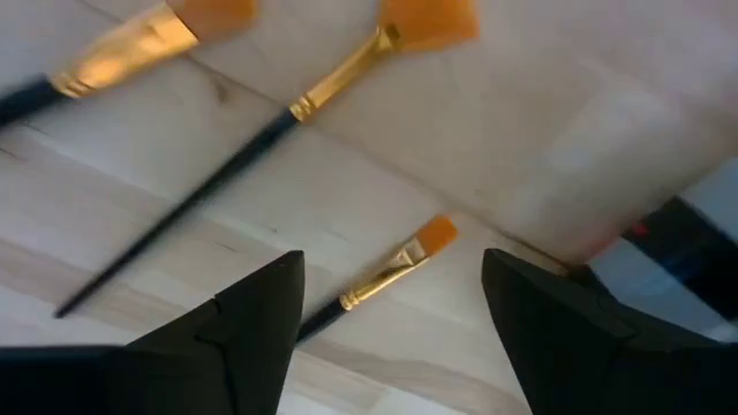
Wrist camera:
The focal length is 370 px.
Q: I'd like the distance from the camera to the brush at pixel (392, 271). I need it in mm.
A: 124 mm
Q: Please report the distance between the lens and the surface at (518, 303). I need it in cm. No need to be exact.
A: 9 cm
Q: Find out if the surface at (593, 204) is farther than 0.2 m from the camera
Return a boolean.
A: false
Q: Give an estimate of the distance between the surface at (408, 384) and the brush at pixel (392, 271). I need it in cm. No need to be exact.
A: 6 cm
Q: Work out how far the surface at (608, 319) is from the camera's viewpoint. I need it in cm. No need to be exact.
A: 7 cm
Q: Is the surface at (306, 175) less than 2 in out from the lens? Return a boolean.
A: false
